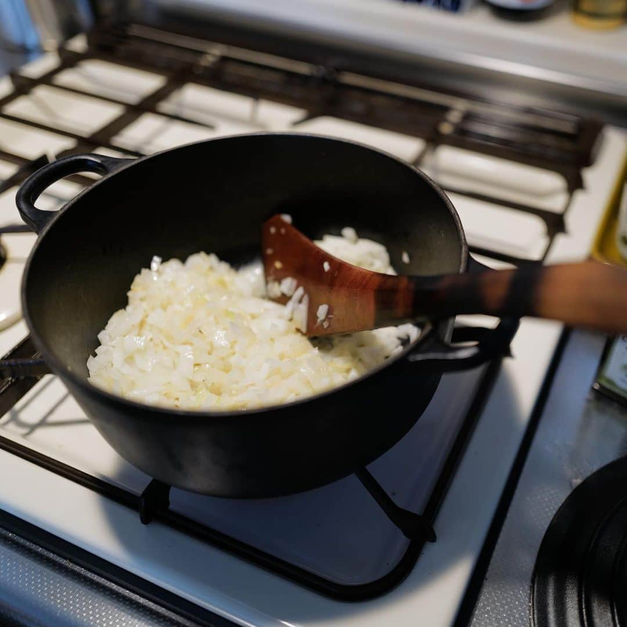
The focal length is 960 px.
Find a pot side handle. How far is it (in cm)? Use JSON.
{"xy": [54, 176], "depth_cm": 51.6}
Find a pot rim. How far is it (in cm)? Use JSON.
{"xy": [230, 413], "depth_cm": 40.4}
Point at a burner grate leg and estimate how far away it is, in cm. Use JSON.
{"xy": [396, 512], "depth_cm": 47.0}
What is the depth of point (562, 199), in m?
0.680
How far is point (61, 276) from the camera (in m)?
0.512
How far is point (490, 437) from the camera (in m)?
0.521
